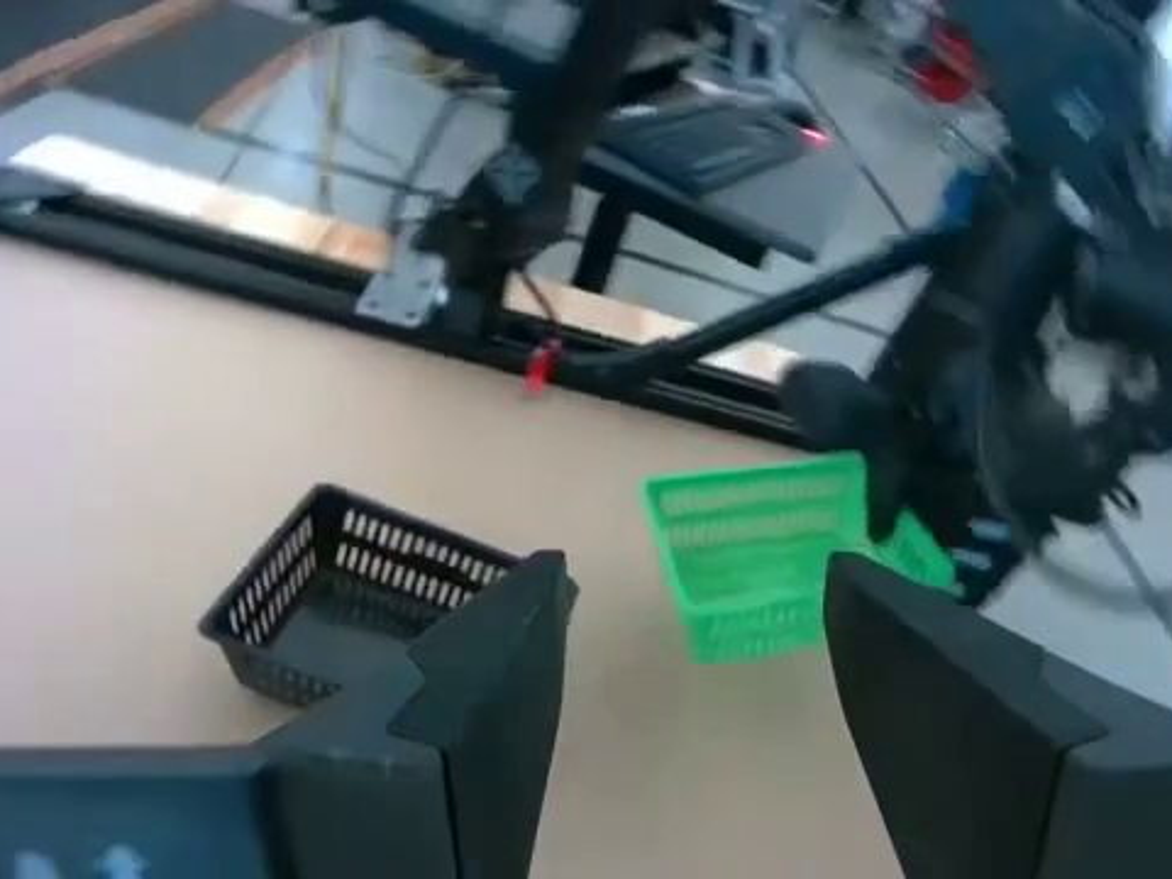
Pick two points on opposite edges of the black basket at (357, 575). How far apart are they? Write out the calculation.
Physical span ≈ 11.8 cm
Opposite edges: (230, 662), (421, 522)
Span in the image = sqrt((421 - 230)^2 + (662 - 522)^2) = 237 px
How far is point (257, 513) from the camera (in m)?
0.478
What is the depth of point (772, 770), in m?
0.460
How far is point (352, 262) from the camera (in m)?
0.696
